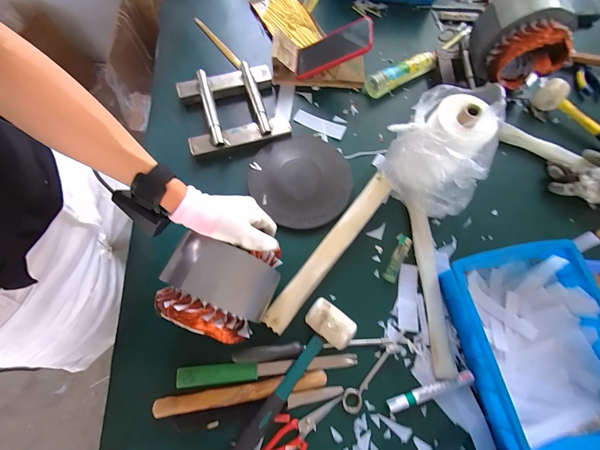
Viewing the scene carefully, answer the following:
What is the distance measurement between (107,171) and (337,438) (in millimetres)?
468

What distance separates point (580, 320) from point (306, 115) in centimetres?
58.2

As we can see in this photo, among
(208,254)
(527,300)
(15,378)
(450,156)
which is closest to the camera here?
(208,254)

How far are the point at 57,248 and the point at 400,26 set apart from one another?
2.786 ft

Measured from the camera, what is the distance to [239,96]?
59.4 cm

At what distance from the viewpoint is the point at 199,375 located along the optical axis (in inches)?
16.30

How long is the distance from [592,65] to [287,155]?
77.4cm

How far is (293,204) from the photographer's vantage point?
0.51 m

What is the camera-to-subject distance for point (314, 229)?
19.67 inches

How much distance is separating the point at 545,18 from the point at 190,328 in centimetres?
75.1

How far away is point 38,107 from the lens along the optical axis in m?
0.26

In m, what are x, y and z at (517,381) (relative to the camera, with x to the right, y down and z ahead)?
(0.321, 0.230, 0.411)

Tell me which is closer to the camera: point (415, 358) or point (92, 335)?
point (415, 358)

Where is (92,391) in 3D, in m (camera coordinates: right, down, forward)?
(-0.746, 0.600, 1.000)

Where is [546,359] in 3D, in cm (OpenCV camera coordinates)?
(37.4, 20.4, 42.1)

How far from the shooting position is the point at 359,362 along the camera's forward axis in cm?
44.2

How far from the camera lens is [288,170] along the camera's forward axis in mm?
536

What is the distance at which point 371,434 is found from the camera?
0.41 meters

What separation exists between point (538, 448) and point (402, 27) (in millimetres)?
859

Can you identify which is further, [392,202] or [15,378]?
[15,378]

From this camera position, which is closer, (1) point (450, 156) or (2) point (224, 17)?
(1) point (450, 156)

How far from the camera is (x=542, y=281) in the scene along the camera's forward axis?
1.446 ft

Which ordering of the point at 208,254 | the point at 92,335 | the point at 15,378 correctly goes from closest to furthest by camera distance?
the point at 208,254, the point at 92,335, the point at 15,378
